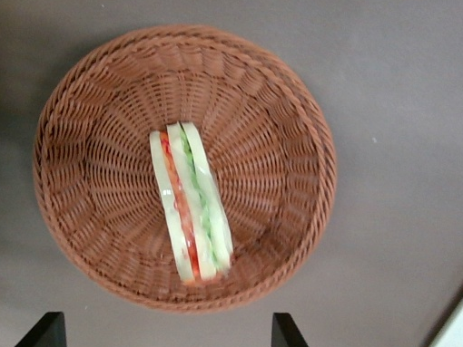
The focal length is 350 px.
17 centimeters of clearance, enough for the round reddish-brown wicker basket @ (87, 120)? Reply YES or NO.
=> NO
